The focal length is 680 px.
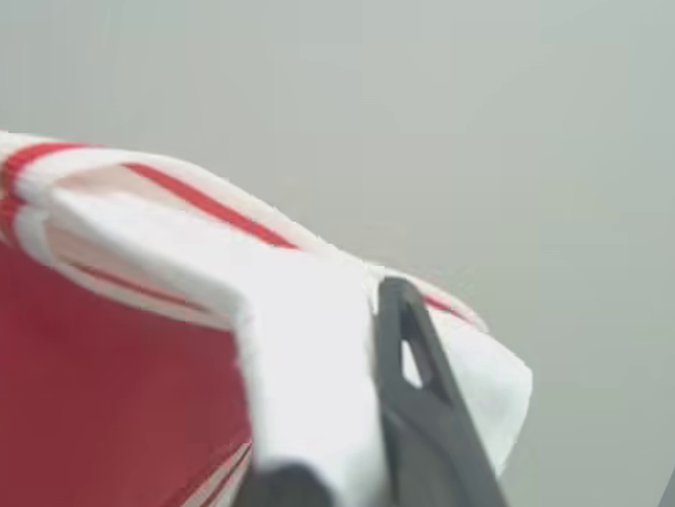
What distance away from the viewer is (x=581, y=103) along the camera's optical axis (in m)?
0.420

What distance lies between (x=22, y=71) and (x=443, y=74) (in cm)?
30.5

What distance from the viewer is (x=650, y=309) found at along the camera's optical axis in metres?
0.428

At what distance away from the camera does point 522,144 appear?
433 mm

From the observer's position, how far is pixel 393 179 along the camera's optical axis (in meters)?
0.454

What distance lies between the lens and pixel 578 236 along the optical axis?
432 millimetres

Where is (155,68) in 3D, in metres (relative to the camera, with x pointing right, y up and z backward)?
(-0.128, 0.129, -0.479)

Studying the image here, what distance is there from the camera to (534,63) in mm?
423

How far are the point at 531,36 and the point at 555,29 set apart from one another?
0.048ft

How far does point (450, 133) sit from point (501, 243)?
0.079 meters

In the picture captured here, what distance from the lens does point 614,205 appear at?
0.425m

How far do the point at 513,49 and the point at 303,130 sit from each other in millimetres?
147

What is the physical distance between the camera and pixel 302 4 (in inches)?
17.75

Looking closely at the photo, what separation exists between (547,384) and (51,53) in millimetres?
420

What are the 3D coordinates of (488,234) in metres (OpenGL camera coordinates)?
(0.099, 0.012, -0.446)

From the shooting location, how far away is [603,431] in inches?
17.94

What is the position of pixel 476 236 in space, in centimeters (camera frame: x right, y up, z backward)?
(9.2, 1.1, -44.8)
